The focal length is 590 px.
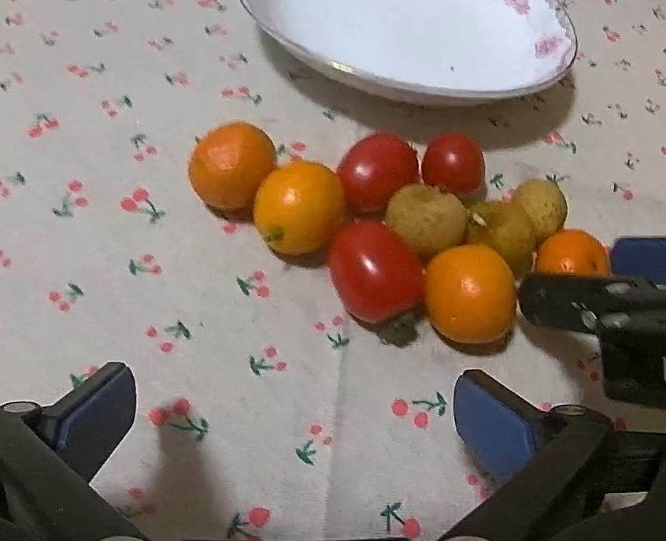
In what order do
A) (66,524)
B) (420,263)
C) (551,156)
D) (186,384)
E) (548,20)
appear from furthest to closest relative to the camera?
(548,20) → (551,156) → (420,263) → (186,384) → (66,524)

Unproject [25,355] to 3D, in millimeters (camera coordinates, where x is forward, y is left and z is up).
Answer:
(184, 106, -31)

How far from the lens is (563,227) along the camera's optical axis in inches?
9.22

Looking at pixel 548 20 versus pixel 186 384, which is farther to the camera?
pixel 548 20

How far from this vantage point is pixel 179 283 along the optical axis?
0.690 feet

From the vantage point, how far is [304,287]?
217 millimetres

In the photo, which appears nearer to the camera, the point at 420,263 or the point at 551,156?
the point at 420,263

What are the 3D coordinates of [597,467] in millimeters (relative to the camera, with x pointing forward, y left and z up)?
(83, -42, -31)

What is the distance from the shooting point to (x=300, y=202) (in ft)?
0.671

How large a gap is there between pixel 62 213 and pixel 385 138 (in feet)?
0.438

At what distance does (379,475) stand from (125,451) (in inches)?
3.22

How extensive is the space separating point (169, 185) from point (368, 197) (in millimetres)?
81

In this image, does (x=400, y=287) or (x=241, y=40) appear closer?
(x=400, y=287)

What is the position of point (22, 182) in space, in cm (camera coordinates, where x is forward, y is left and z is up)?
(22.2, 13.1, 3.6)

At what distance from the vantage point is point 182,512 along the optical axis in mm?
167

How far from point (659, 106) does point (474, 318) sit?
229 millimetres

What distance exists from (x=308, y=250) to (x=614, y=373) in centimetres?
11.7

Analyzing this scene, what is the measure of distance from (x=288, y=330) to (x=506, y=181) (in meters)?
0.126

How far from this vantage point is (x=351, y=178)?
0.736ft

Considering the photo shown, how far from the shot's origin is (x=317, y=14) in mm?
303

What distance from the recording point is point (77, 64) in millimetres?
265

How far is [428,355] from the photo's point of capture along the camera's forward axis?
209mm

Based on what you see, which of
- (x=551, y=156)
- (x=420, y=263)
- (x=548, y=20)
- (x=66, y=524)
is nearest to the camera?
(x=66, y=524)
